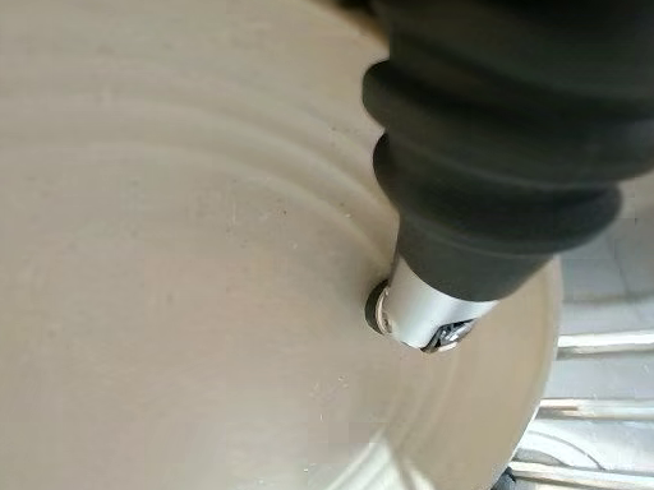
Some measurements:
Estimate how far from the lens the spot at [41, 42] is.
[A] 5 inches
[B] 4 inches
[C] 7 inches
[B]
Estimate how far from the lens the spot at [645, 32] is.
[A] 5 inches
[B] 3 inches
[B]
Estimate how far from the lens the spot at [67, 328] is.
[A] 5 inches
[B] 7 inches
[A]
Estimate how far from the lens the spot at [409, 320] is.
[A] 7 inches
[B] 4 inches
[B]
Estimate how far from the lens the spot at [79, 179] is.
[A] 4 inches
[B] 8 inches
[A]
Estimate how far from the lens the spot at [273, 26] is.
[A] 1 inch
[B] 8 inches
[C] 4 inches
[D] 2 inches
[C]
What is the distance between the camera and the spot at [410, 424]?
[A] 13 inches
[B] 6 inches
[B]
